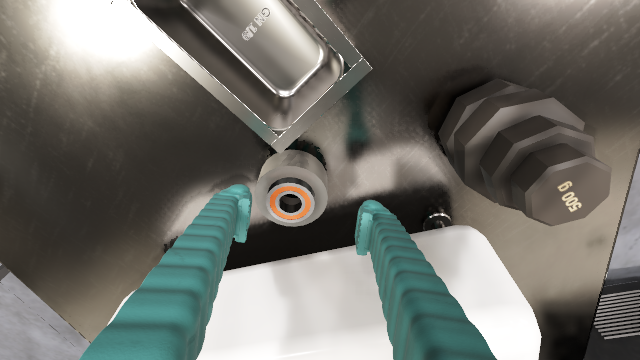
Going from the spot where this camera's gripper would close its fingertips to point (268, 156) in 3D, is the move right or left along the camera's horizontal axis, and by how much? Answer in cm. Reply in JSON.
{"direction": "left", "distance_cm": 4.4}

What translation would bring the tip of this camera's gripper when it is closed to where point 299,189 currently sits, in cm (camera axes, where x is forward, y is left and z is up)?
(2.7, 0.6, 2.6)

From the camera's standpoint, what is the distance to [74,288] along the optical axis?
481 millimetres

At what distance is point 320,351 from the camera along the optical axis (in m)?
0.27

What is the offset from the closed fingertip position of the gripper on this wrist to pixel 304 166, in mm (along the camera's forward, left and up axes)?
(29, 1, 50)

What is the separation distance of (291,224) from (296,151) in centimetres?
8.4

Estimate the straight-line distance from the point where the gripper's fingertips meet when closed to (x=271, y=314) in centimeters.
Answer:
10.4

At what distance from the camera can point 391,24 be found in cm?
28.9

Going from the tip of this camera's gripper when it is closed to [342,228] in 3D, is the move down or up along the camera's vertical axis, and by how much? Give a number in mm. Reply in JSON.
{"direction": "down", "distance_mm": 27}

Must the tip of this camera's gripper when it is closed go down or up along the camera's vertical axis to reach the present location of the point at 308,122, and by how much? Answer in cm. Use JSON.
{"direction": "up", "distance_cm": 8.5}

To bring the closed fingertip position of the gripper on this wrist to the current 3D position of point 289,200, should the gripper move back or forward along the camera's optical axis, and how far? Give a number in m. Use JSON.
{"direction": "forward", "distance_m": 0.085}

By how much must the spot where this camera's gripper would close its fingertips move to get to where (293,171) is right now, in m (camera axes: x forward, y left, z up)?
(0.026, 0.012, 0.045)

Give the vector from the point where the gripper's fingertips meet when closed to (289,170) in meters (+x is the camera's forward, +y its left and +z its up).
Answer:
(0.026, 0.017, 0.046)

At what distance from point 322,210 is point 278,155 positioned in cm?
7.8

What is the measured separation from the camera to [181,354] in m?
0.08

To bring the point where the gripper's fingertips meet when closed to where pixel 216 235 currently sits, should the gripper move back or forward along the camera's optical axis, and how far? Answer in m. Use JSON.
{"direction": "back", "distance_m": 0.131}

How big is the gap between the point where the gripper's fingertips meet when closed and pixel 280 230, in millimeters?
127

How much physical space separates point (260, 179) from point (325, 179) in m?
0.07

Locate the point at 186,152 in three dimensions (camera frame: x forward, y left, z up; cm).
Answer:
(35.9, 15.2, 3.1)

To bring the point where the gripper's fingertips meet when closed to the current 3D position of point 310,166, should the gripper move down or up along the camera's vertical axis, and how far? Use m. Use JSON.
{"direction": "up", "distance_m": 0.051}
